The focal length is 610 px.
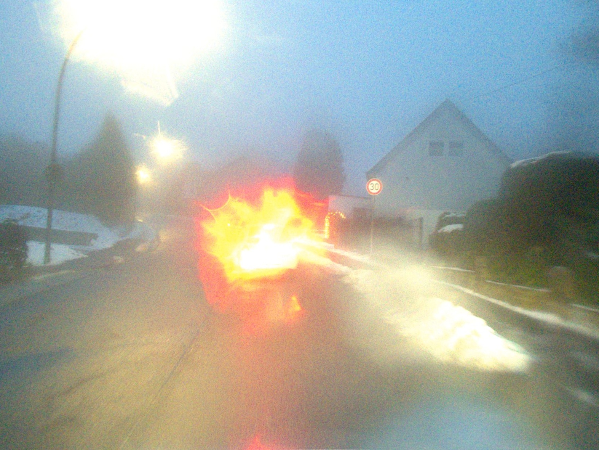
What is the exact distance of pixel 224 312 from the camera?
1046 centimetres

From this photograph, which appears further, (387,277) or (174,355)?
(387,277)

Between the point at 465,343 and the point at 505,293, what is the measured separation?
4.65 metres

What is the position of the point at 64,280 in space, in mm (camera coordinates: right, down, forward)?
(-5764, 1280, 15147)

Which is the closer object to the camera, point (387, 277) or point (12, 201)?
point (387, 277)

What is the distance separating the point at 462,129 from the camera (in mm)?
38801

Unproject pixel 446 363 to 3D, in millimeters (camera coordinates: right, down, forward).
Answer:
(1650, 1479, 6867)

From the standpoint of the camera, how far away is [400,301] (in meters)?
10.9

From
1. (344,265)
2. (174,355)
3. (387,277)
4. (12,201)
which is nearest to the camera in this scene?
(174,355)

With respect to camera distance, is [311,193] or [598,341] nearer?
[598,341]

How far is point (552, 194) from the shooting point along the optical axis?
9782mm

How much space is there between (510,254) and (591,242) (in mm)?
2572

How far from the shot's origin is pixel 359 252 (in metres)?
26.0

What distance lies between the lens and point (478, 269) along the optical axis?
13001mm

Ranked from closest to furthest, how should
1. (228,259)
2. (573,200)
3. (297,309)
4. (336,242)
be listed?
(573,200)
(297,309)
(228,259)
(336,242)

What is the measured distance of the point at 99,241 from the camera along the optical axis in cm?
2925

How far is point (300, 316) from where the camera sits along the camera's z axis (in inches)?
394

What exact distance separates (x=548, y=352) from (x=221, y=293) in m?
8.13

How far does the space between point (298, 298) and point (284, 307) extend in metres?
1.20

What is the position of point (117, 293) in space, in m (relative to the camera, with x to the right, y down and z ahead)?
(-3.89, 1.40, 13.19)

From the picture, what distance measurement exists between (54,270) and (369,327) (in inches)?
409

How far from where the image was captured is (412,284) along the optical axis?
1382 centimetres

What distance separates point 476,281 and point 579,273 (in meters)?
4.22
